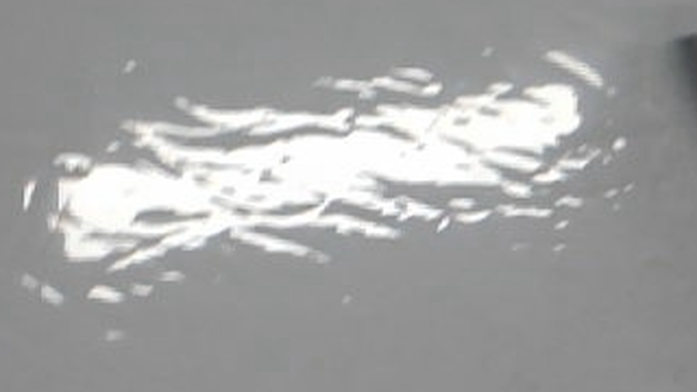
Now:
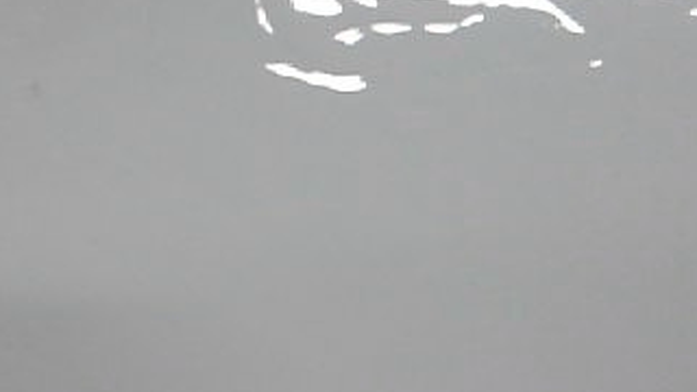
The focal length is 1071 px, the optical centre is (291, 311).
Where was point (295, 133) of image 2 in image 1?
out of view
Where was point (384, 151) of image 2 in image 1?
out of view
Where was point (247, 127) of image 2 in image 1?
out of view
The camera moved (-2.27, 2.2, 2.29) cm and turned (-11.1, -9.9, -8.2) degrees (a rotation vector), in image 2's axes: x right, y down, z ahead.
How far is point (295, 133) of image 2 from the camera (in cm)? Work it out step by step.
Same point in image 1: out of view, so can't triangulate
Estimated depth ≈ 20.9 cm
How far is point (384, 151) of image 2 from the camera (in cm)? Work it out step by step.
Same point in image 1: out of view, so can't triangulate
Estimated depth ≈ 20.9 cm
